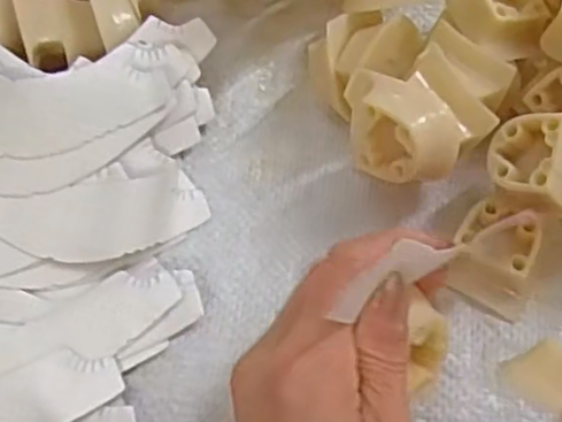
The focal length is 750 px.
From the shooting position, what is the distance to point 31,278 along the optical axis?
30.6 cm

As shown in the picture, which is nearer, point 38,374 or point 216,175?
point 38,374

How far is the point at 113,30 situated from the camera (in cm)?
31.6

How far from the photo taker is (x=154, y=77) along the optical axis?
1.019 feet

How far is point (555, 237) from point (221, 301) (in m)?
0.139

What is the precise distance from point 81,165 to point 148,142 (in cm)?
2.9

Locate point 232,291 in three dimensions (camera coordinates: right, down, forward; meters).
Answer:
(-0.019, 0.032, 0.306)

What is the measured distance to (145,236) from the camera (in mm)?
307

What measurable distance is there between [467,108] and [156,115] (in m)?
0.126

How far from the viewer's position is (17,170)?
302 millimetres

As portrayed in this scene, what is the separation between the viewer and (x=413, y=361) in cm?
26.5

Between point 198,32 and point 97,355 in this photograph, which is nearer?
point 97,355

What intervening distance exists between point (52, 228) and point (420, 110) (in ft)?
0.497

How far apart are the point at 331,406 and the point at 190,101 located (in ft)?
0.518

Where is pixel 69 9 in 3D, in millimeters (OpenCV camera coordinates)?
(-92, -88, 326)

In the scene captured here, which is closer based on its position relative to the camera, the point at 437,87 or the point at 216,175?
the point at 437,87

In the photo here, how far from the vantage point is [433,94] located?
0.936 feet

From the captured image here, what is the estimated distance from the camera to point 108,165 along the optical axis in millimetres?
306

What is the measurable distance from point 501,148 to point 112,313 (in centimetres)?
16.3

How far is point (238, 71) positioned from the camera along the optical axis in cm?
34.4

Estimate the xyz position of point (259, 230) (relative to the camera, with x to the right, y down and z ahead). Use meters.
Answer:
(-0.009, 0.008, 0.316)
